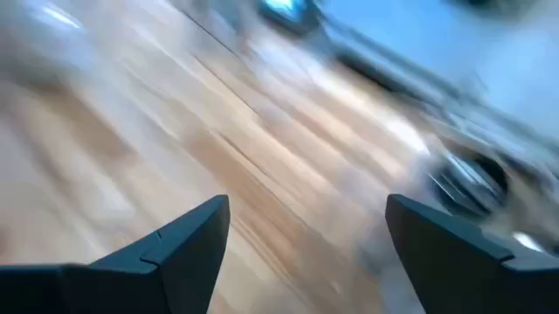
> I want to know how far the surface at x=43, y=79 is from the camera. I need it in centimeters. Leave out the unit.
37.5
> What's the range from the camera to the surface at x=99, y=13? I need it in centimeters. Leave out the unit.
49.1
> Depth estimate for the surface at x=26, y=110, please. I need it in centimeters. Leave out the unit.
36.8
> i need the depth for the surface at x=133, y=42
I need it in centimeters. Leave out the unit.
45.6
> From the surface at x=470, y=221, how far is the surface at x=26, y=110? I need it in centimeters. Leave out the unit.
57.6
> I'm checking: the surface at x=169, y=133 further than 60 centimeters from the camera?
no
